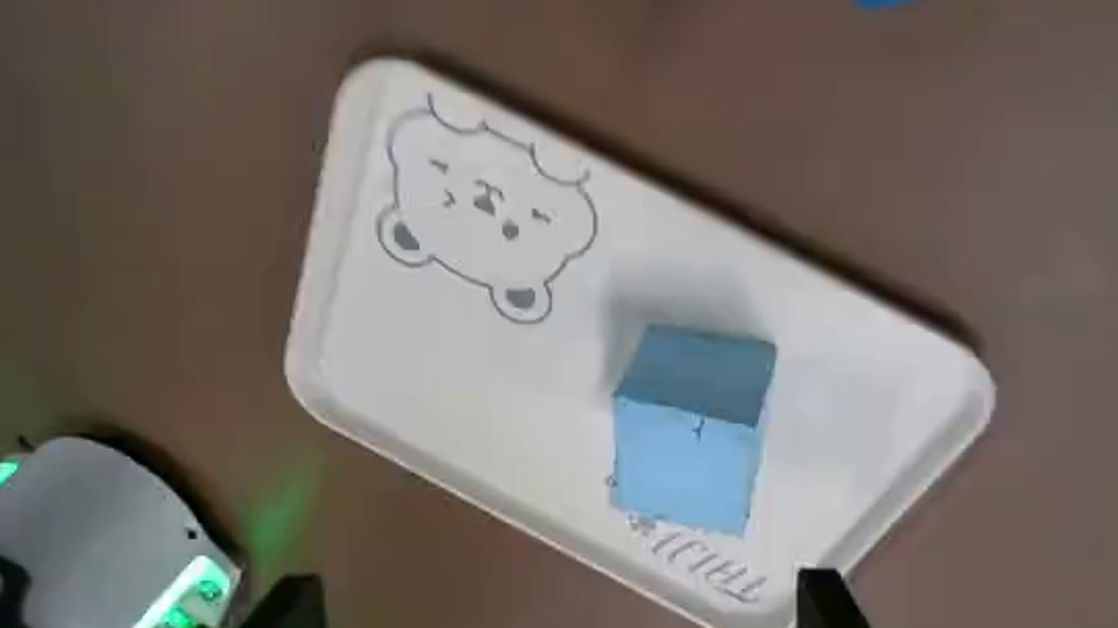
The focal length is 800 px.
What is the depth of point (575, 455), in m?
0.42
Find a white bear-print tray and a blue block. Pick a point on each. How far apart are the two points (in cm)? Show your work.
White bear-print tray: at (492, 265), depth ≈ 37.6 cm
Blue block: at (689, 399), depth ≈ 32.2 cm
Offset across the image ≈ 10.3 cm
Depth offset = 37.6 − 32.2 = 5.4 cm
Straight-line distance = √(offset across the image² + depth offset²) = √(10.3² + 5.4²) = 11.6 cm
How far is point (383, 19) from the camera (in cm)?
33.5
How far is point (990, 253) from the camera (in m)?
0.31
